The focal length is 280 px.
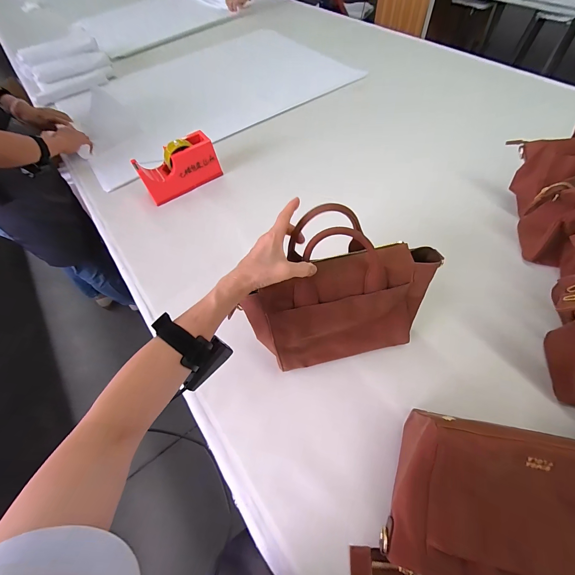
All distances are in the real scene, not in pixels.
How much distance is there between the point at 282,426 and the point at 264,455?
0.05 m

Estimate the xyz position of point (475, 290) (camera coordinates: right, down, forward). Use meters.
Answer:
(0.394, 0.007, 0.582)

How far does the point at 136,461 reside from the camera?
3.659 ft

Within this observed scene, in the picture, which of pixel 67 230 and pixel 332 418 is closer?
pixel 332 418

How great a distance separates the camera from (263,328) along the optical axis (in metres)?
0.43

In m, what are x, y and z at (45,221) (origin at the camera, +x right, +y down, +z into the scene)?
(-0.898, -0.246, 1.031)

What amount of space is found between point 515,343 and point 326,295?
1.234 feet

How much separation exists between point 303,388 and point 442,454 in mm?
223

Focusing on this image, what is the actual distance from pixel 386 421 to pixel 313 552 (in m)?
0.20

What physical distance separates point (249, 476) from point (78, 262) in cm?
120.6

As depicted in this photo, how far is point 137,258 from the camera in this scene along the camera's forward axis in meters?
0.65

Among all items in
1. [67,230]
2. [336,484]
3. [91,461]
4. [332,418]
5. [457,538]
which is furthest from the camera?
[67,230]

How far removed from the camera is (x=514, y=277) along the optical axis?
1.927 feet

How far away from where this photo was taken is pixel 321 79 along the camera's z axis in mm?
1378

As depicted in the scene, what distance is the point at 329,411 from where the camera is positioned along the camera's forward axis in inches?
18.73

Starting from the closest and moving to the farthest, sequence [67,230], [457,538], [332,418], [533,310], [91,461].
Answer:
[91,461] < [457,538] < [332,418] < [533,310] < [67,230]

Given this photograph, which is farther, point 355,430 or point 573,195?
point 573,195

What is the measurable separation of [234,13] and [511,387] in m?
2.29

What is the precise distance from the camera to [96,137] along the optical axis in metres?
0.98

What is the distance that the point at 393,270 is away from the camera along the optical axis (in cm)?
41.4

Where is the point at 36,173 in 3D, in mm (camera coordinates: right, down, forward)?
(-764, -347, 845)

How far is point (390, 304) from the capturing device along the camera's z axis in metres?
0.45

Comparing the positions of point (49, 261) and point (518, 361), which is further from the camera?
point (49, 261)
